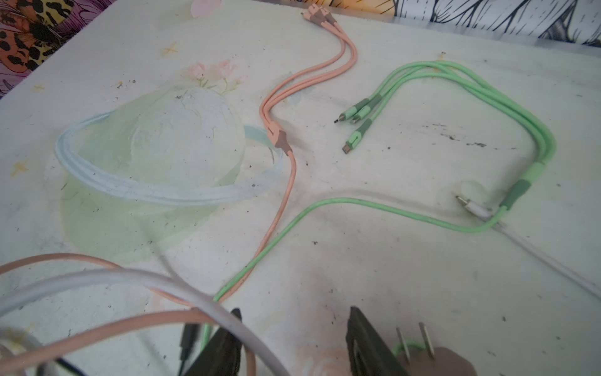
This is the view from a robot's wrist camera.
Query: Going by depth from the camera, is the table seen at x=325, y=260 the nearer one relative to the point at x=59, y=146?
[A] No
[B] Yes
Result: B
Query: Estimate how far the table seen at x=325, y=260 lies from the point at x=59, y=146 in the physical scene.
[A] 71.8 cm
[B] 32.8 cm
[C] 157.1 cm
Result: B
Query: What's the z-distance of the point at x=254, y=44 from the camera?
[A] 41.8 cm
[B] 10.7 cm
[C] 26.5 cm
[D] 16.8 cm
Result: C
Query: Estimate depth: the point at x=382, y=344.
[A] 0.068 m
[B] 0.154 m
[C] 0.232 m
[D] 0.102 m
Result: A
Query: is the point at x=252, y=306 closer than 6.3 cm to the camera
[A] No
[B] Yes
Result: A
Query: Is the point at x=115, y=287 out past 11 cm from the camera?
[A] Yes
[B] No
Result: A
